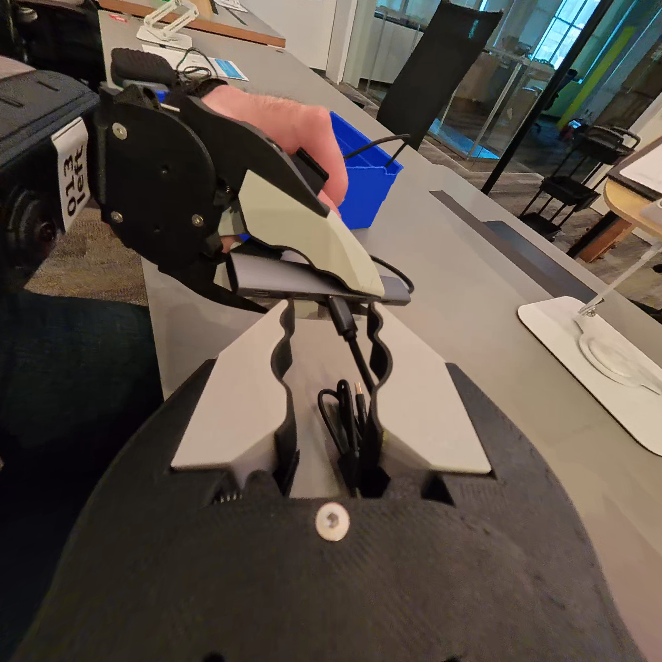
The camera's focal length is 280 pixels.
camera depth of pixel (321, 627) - 3.9 cm
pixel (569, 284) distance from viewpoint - 50.3 cm
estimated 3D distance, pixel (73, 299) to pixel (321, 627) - 39.1 cm
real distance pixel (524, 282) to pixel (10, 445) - 65.9 cm
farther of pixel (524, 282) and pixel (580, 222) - Pixel (580, 222)
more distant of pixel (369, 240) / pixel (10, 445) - Pixel (369, 240)
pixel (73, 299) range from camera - 30.2 cm
